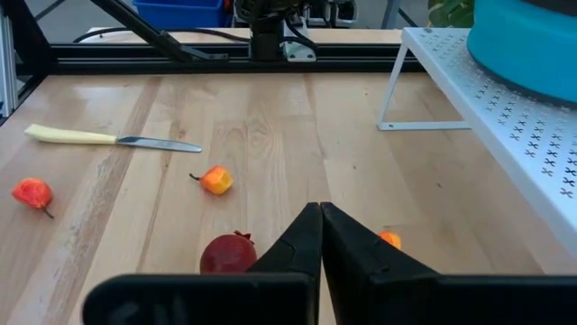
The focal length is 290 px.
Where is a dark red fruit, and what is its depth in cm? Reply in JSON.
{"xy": [229, 254], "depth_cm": 23.5}
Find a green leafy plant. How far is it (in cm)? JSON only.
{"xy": [447, 19], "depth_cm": 36.5}
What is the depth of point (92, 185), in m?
0.33
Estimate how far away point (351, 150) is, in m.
0.38
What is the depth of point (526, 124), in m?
0.21
